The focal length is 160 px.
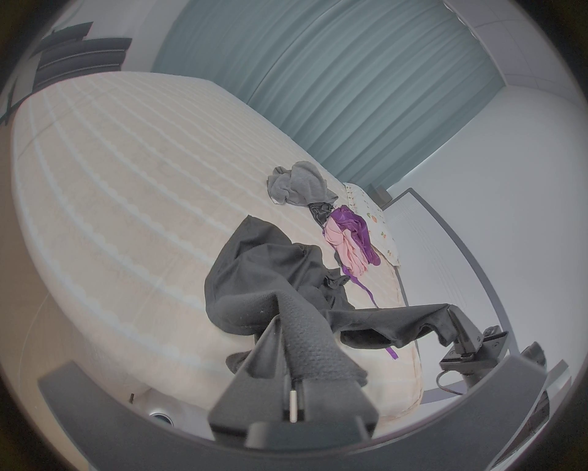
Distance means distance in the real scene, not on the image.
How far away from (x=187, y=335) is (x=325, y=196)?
57.6cm

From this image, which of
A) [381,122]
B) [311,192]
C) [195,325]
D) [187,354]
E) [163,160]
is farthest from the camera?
[381,122]

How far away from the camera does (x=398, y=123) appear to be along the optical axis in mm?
1141

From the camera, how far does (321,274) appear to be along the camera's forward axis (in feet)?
1.167

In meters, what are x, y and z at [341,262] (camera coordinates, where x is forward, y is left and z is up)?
(0.518, -0.160, -0.089)

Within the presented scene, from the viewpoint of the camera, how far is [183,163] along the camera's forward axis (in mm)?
313

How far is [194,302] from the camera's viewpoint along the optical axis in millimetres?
196

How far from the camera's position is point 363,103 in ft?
3.631

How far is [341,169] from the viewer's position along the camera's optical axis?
1.568 metres

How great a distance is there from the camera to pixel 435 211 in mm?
871

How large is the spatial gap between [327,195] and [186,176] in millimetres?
491

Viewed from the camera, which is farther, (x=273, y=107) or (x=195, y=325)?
(x=273, y=107)

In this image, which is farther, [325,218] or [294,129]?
[294,129]

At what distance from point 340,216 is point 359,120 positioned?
128.3 cm

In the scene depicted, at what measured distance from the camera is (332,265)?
1.604 feet

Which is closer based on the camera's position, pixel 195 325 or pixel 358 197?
pixel 195 325

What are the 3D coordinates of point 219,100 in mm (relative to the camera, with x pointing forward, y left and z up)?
(719, 443, 807)

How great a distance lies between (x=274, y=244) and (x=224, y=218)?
0.121 metres

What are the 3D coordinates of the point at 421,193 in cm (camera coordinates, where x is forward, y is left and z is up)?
(108.8, -108.4, 35.5)

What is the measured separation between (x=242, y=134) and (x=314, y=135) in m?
1.031

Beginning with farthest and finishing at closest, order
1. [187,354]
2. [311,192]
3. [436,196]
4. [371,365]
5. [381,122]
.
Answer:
1. [381,122]
2. [436,196]
3. [311,192]
4. [371,365]
5. [187,354]

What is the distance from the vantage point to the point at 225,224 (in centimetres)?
31.0

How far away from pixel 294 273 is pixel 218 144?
46.6 cm
